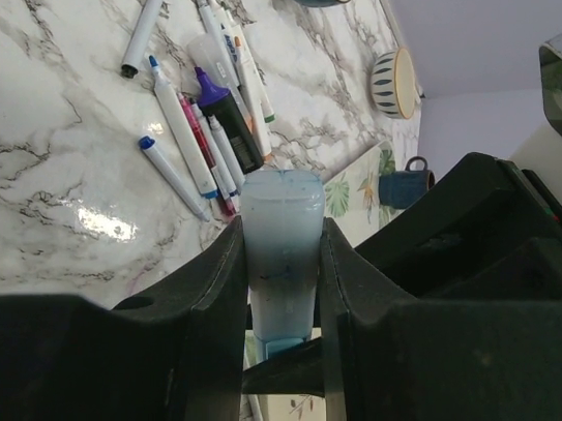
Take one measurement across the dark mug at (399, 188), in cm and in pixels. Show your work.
True span ≈ 9.1 cm
Edge pixels: (380, 200), (429, 171)
Span in the image = √((429 − 380)² + (200 − 171)²) = 57 px
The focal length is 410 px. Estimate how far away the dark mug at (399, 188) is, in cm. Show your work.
Distance from the camera = focal length × true span / span in the image = 410 × 9.1 / 57 = 65.5 cm
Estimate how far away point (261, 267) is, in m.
0.128
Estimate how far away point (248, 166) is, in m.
0.346
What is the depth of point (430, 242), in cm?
15.6
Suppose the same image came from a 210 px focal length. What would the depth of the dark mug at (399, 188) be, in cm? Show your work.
Distance from the camera = focal length × true span / span in the image = 210 × 9.1 / 57 = 33.5 cm
